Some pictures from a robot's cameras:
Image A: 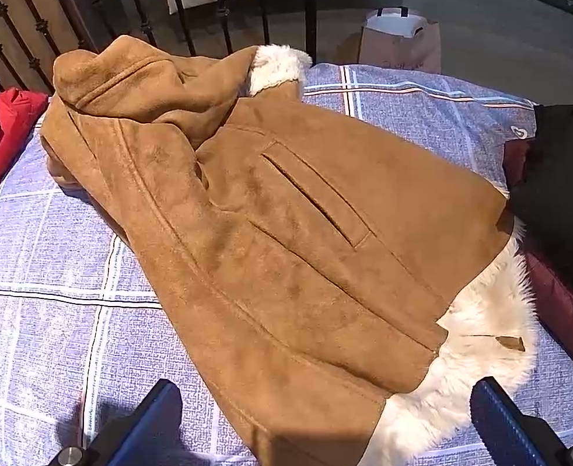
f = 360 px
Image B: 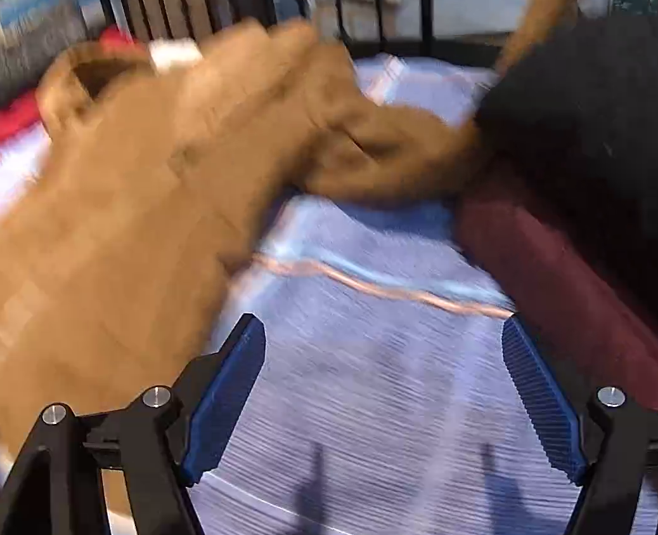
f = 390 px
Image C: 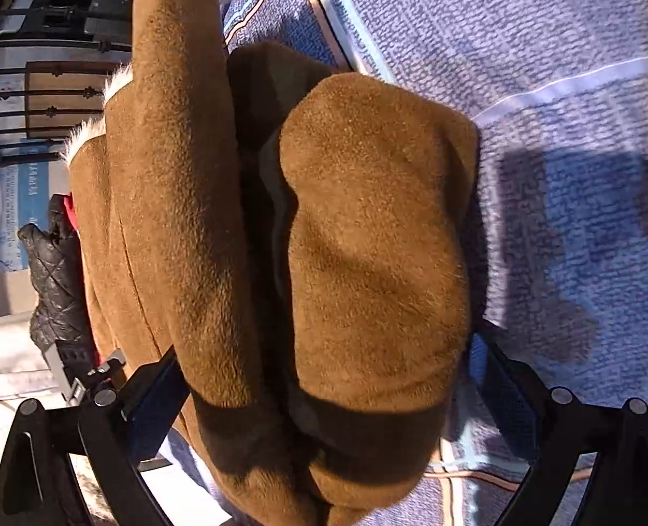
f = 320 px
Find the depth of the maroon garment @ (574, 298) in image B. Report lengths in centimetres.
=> 18.0 cm
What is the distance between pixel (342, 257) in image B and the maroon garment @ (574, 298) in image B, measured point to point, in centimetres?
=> 17.0 cm
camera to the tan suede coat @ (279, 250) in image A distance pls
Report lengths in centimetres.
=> 27.6 cm
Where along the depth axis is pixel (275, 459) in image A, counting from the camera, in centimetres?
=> 23.1 cm
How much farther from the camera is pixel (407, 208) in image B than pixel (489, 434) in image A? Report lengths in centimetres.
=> 23.9 cm
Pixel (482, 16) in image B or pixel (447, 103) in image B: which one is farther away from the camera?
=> pixel (482, 16) in image B
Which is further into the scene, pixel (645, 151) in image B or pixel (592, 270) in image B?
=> pixel (592, 270) in image B
